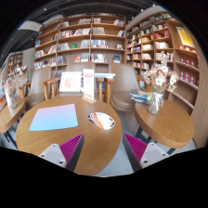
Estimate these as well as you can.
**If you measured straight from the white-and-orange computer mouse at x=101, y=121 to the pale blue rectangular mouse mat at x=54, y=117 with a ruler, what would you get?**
0.243 m

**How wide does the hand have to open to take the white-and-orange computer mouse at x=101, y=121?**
0.059 m

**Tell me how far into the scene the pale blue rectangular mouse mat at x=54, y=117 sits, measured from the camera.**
0.351 m

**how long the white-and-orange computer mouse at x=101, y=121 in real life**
0.105 m

